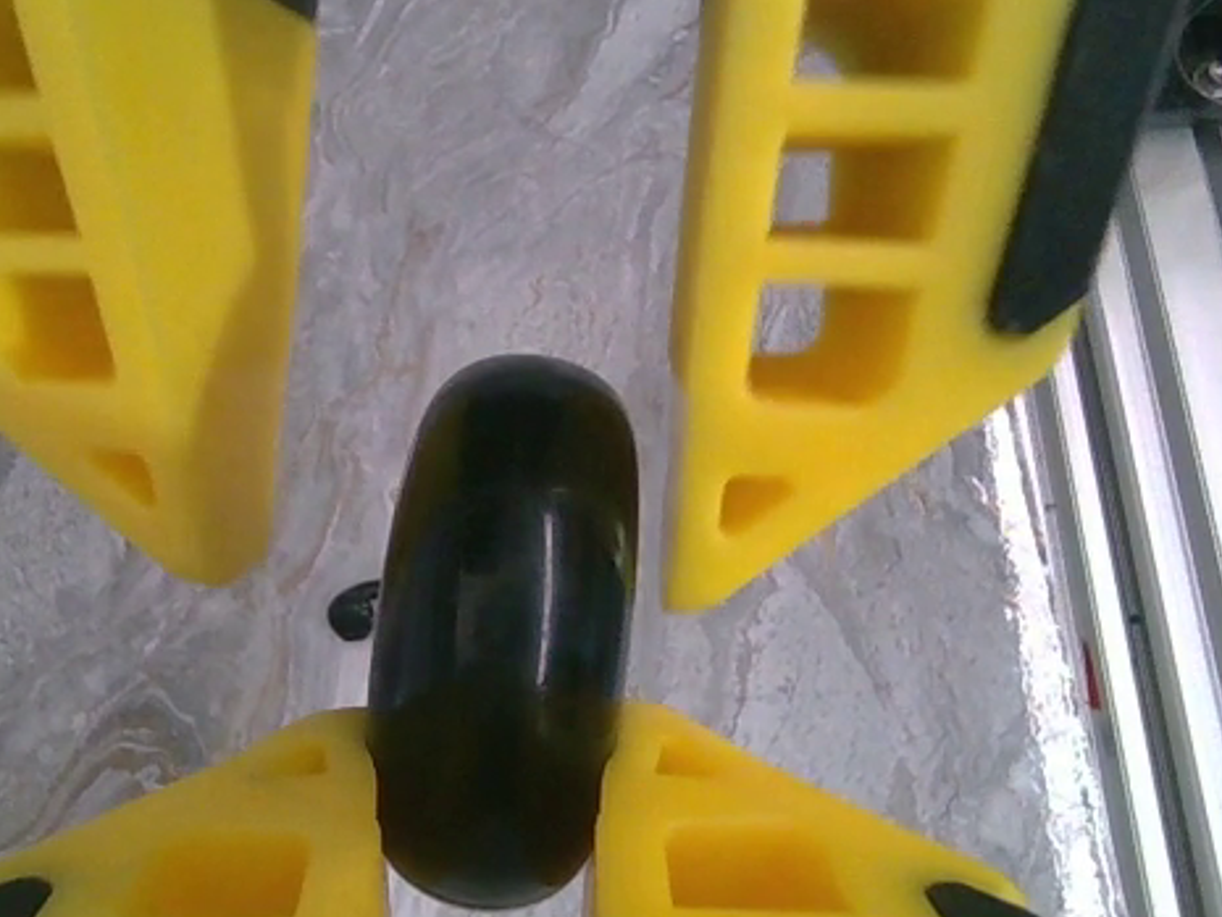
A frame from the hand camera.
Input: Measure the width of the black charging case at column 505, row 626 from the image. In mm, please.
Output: 19 mm
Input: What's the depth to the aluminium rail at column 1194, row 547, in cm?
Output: 30.1 cm
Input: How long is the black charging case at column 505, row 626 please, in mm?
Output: 45 mm
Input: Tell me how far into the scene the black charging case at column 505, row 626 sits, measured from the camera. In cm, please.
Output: 7.4 cm
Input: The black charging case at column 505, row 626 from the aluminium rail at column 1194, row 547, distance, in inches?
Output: 12.2 in
